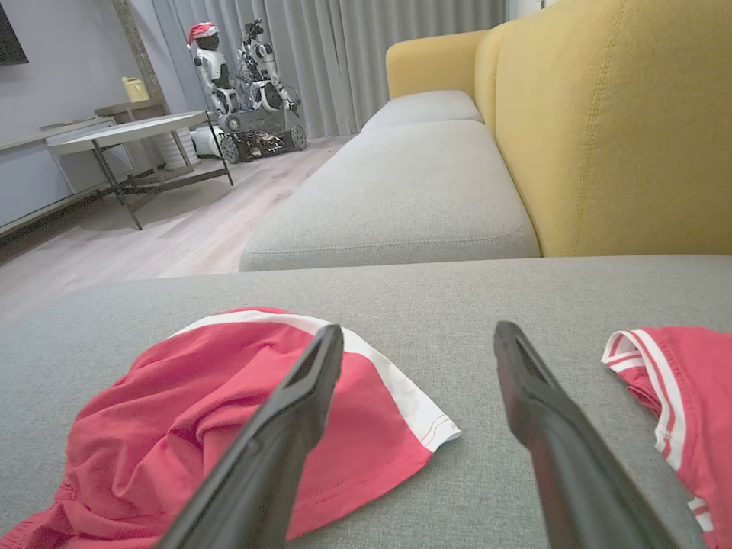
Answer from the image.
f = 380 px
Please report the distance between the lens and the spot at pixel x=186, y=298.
0.52 m.
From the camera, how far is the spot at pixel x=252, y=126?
3.42 m.
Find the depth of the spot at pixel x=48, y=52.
2.76 m.
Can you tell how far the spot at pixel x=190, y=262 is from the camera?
1.64 m.
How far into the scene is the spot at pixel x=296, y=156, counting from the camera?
3.27 m.
